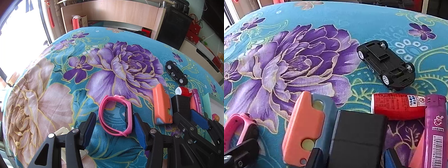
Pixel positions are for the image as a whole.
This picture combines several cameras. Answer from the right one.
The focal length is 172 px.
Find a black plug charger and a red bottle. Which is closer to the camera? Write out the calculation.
Black plug charger: pixel (357, 140), depth ≈ 12.3 cm
Red bottle: pixel (395, 105), depth ≈ 14.8 cm
Depths: 12.3 < 14.8
Closer: black plug charger
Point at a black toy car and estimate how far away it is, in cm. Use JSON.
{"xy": [386, 67], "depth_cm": 16.8}
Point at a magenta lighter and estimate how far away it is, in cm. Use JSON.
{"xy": [434, 140], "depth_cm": 11.7}
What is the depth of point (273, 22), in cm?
30.6
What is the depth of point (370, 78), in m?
0.191
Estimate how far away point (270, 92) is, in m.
0.190
